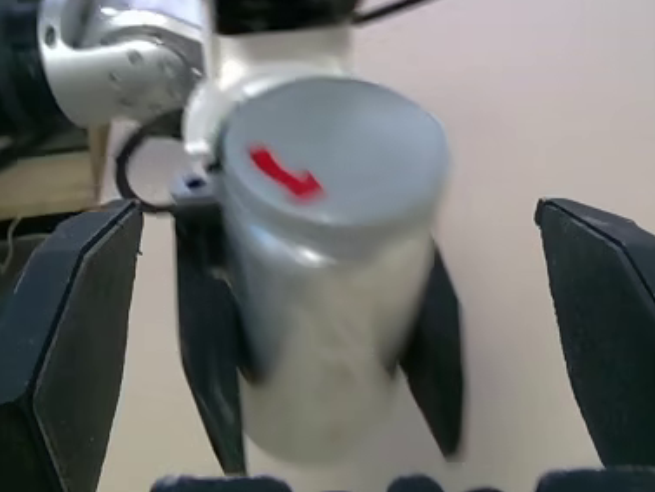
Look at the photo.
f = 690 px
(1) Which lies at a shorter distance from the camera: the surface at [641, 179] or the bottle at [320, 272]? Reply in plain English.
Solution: It's the bottle at [320, 272].
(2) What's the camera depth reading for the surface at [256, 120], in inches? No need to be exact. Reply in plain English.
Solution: Around 6 in.
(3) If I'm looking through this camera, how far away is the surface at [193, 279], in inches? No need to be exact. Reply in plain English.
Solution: Depth: 7 in.
